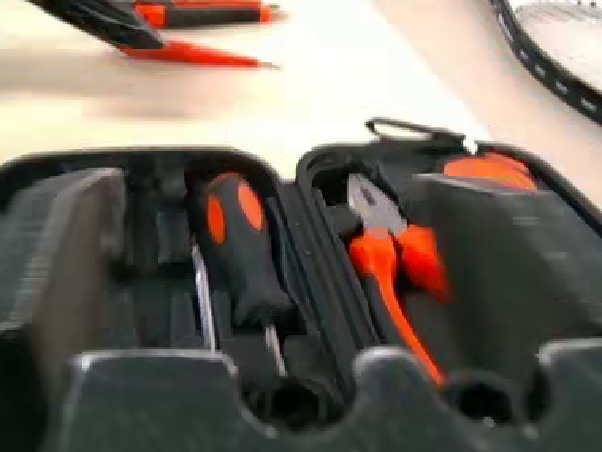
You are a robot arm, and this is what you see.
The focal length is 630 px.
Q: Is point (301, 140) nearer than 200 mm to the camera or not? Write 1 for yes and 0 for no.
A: 0
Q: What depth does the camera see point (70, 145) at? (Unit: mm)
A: 347 mm.
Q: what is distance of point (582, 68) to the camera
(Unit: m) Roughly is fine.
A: Approximately 0.52 m.
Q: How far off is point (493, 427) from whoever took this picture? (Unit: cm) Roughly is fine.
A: About 5 cm from the camera.
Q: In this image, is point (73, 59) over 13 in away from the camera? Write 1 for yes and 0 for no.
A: 1
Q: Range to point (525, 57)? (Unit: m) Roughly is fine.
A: Depth: 0.50 m.
